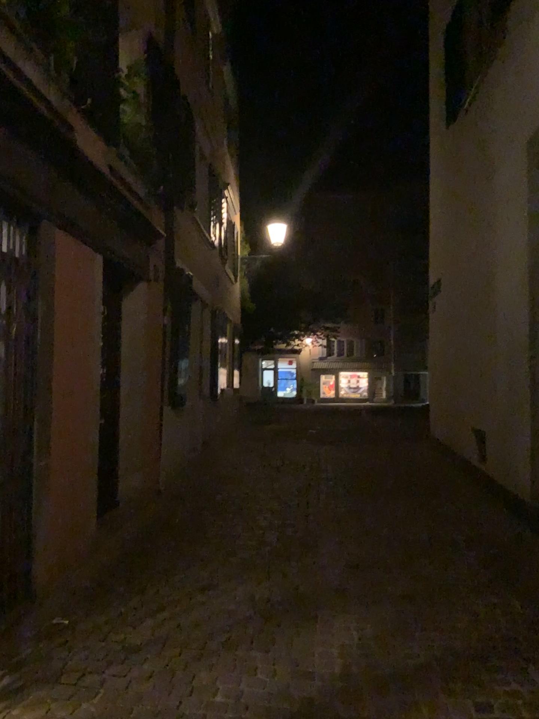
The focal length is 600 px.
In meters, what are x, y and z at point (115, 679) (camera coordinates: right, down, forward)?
(-0.65, 1.40, 2.56)

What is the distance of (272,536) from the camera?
457cm

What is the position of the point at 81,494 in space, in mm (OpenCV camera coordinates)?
(-1209, 922, 3879)

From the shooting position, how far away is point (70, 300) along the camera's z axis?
368 centimetres

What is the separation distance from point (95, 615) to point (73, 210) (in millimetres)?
2345

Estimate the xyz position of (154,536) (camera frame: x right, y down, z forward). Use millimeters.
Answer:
(-851, 1380, 4480)

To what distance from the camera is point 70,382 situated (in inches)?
145

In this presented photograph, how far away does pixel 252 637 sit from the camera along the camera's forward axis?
296cm

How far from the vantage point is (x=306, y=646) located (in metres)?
2.89

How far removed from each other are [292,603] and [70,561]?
140 centimetres

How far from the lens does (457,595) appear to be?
11.3ft

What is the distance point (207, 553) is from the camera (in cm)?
415

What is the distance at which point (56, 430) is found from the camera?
3.56 metres

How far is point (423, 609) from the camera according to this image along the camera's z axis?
129 inches

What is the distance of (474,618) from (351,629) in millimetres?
672
